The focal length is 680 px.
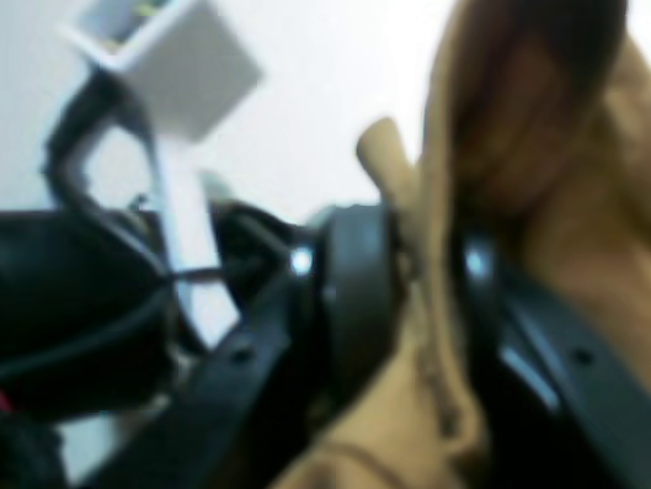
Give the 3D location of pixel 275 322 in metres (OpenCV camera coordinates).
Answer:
(-0.007, 0.011, 0.095)

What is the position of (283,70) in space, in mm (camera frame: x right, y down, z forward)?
(-17, -78, 320)

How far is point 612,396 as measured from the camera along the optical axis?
7.2 cm

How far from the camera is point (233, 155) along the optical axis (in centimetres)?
31.2

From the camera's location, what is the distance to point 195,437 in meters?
0.072

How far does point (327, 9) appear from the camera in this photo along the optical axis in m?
0.325

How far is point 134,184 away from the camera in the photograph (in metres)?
0.337

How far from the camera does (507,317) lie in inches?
3.54

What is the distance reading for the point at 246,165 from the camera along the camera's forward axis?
30.7 cm

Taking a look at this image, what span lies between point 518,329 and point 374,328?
0.064 ft

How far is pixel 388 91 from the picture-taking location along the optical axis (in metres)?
0.292

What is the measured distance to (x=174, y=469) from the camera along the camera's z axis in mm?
67

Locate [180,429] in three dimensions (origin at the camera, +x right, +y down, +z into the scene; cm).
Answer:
(-1.5, 2.0, 7.4)
